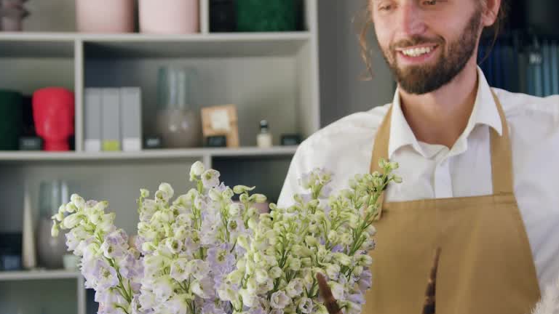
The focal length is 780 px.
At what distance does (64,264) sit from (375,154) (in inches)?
68.8

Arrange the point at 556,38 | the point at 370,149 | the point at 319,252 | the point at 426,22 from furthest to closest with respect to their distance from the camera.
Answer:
the point at 556,38, the point at 370,149, the point at 426,22, the point at 319,252

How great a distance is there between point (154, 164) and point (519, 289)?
6.73 ft

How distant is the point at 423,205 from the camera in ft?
4.61

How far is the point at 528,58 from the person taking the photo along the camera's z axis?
2.81 meters

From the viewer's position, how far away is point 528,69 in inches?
110

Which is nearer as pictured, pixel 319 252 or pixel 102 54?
pixel 319 252

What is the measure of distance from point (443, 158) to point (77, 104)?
172cm

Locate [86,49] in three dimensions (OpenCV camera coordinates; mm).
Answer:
(-722, -404, 2986)

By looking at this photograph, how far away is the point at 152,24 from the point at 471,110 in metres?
1.69

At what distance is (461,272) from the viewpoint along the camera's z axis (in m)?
1.36

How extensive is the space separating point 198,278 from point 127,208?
2501 mm

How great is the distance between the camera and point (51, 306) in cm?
310

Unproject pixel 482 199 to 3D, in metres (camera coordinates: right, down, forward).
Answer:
(0.37, 0.08, 1.39)

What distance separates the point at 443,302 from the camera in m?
1.35

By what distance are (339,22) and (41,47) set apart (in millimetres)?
1162

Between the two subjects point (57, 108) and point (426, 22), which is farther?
point (57, 108)

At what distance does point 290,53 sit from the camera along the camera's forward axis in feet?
10.3

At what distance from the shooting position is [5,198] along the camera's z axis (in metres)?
3.11

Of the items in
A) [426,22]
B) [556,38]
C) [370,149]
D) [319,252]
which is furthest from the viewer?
[556,38]

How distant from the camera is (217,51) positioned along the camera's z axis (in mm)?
3061

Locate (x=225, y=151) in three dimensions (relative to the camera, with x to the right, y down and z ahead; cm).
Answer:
(-19, -2, 282)

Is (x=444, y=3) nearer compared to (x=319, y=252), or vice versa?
(x=319, y=252)
